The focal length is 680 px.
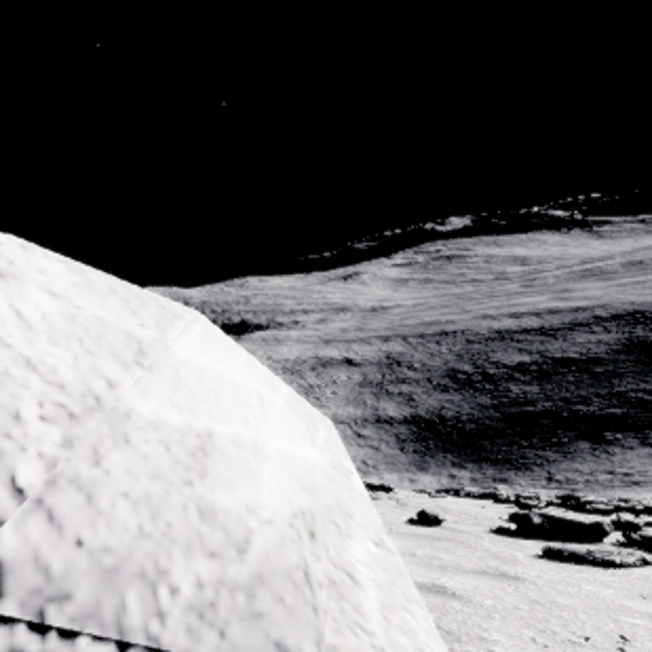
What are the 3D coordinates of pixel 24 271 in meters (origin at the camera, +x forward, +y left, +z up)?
(2.00, 0.94, 0.17)

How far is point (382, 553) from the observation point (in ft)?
6.65

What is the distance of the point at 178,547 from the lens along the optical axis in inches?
57.1

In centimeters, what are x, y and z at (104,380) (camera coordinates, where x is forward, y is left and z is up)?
(175, 60, -15)

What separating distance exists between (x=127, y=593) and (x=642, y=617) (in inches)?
211

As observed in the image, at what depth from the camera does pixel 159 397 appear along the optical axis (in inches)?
71.4

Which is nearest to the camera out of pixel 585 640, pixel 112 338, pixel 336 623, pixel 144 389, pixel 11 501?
pixel 11 501

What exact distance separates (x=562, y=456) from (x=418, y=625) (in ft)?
212

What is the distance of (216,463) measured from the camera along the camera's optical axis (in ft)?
5.69

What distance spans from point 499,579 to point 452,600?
1.14 meters

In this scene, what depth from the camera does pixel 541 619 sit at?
17.1 ft

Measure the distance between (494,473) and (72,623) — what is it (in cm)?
6482

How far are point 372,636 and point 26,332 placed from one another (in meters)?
1.19

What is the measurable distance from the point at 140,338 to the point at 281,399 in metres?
0.53

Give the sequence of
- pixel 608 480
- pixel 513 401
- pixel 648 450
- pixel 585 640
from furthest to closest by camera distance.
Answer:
pixel 513 401, pixel 648 450, pixel 608 480, pixel 585 640

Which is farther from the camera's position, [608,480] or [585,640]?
[608,480]

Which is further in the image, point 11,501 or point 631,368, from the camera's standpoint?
point 631,368

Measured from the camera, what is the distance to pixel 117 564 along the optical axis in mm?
1329

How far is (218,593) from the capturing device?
1.41 meters

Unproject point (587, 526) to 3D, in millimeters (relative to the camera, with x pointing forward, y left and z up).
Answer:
(9595, -3468, -2732)

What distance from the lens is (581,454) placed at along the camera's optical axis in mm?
61697

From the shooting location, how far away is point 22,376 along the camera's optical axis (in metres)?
1.62

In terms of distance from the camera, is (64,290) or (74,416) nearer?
(74,416)
